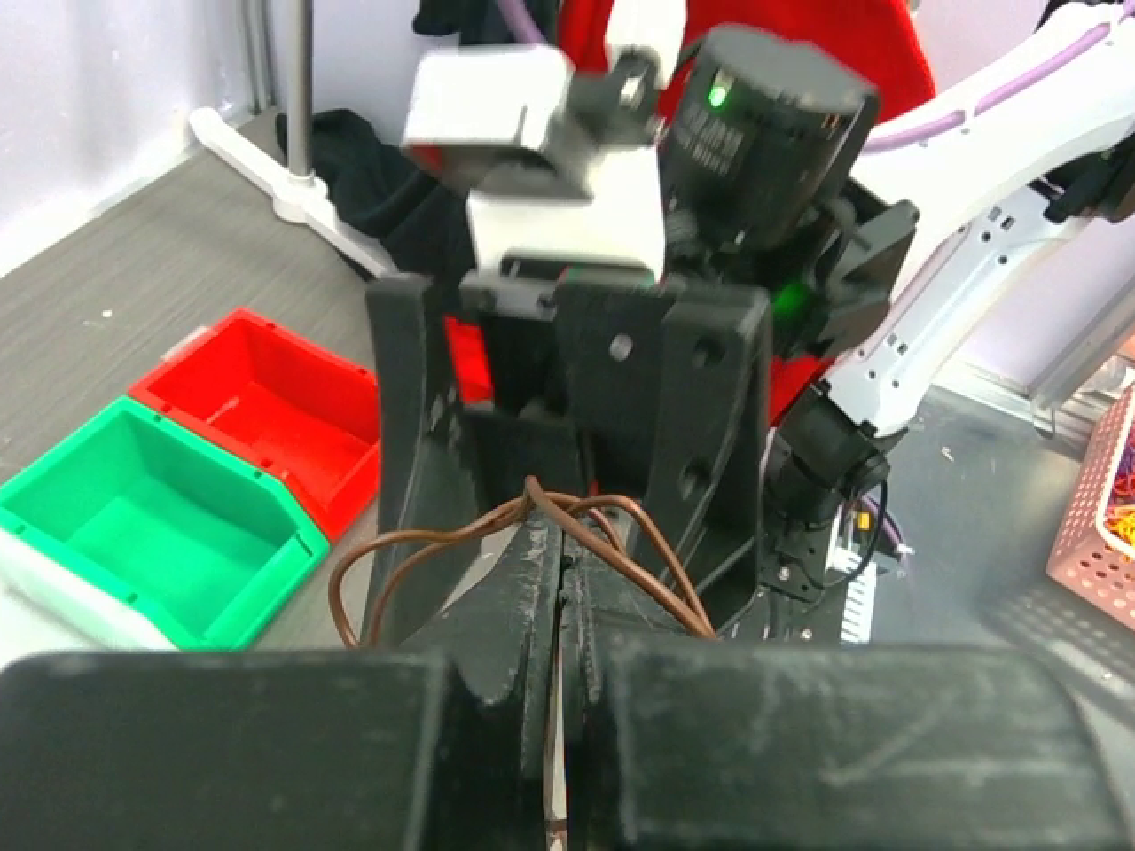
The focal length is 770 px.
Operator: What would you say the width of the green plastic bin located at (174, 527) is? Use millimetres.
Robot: 120 millimetres
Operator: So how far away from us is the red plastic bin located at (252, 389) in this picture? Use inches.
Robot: 26.4 inches
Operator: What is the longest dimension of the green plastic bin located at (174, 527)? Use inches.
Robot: 7.3 inches
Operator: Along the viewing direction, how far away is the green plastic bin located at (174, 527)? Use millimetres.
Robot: 576 millimetres
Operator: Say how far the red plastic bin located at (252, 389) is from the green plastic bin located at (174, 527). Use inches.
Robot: 5.8 inches
